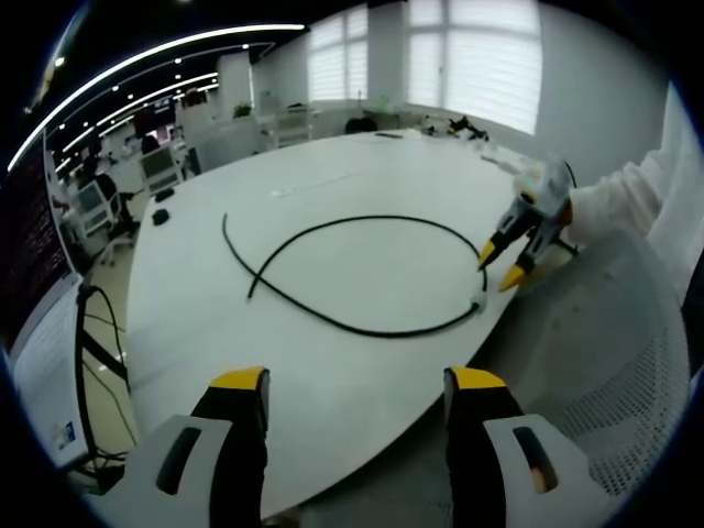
For my depth test, please say which of pixel (439, 110) and pixel (387, 95) is the farther object. Answer: pixel (387, 95)
distance from camera to pixel (470, 294)? Answer: 33.6 centimeters
How far off is pixel (439, 110) from pixel (369, 147)? Answer: 177.1 centimeters
How far apart, point to point, are pixel (303, 145) and pixel (215, 171)? Answer: 47.5 centimeters
What's the camera depth reading for pixel (369, 147)? Answer: 100.5 centimeters
